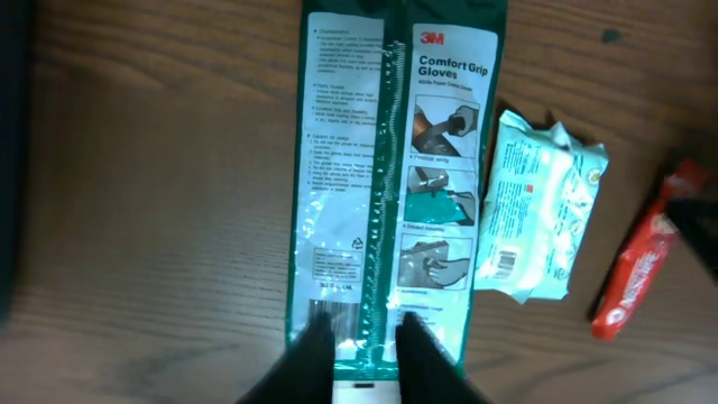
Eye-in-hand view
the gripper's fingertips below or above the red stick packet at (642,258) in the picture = below
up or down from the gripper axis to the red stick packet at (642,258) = down
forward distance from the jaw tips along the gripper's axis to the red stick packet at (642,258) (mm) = 164
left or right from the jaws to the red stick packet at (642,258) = right
